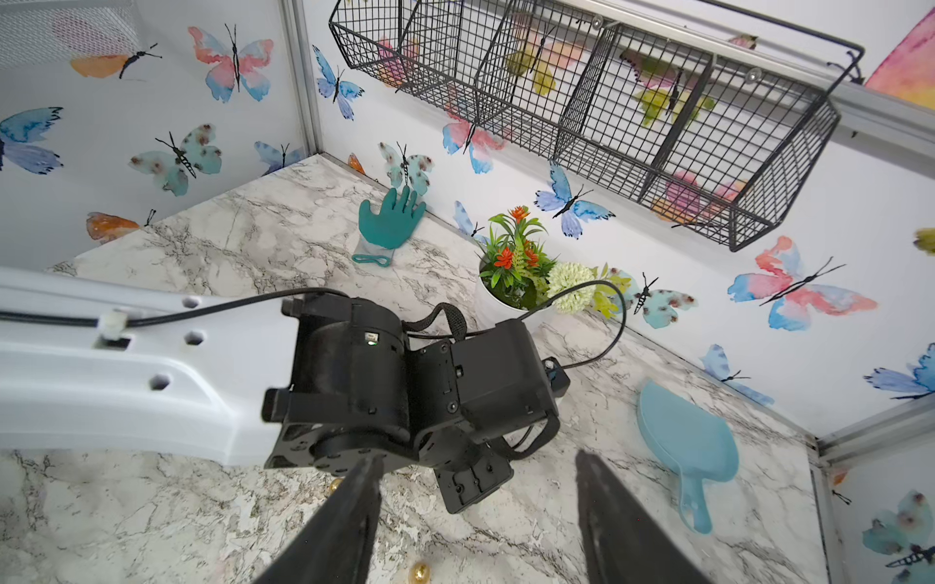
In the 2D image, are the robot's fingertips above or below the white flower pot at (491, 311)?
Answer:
below
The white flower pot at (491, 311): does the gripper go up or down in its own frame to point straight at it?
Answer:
down
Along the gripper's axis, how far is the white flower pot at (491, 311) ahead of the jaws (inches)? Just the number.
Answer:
13.4
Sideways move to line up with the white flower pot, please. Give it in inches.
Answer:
right by 1.1
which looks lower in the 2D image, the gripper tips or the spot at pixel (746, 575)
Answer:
the spot at pixel (746, 575)
